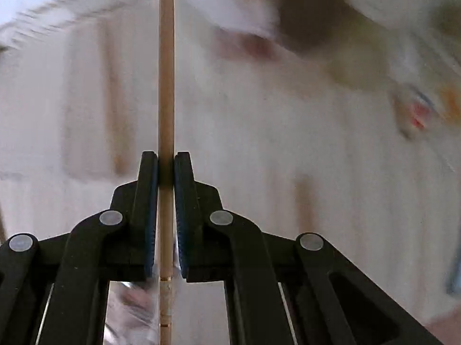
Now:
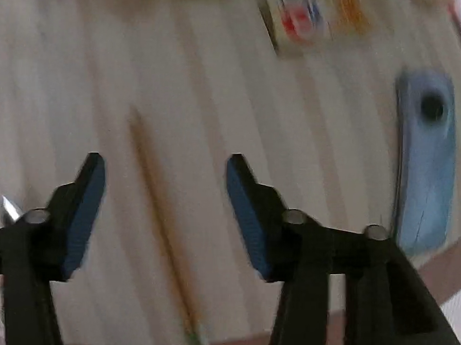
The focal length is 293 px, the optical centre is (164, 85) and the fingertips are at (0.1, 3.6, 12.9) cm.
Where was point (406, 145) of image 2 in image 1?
out of view
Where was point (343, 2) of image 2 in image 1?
[449, 99]
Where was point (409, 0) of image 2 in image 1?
out of view
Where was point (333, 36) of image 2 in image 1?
[439, 126]
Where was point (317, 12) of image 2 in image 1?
[432, 107]
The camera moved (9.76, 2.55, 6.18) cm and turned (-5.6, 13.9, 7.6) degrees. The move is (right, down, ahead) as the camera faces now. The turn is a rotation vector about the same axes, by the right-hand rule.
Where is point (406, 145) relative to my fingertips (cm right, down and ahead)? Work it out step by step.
Same point in image 1: out of view, so can't triangulate
Estimated depth: about 17.1 cm
Right of the camera: about 19.4 cm
Down from the camera: about 4.8 cm
Offset = (right, down, depth) - fingertips = (19.4, 4.8, 17.1) - (0.1, 3.6, 12.9) = (19.3, 1.2, 4.2) cm
Is that point where the fingertips would close? no
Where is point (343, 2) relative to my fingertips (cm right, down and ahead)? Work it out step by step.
Same point in image 1: (449, 99)
Lens distortion: too large to triangulate
Estimated depth: about 20.2 cm
Right of the camera: about 14.8 cm
Down from the camera: about -6.9 cm
Offset = (right, down, depth) - fingertips = (14.8, -6.9, 20.2) - (0.1, 3.6, 12.9) = (14.7, -10.5, 7.3) cm
Is that point where the fingertips would close? no
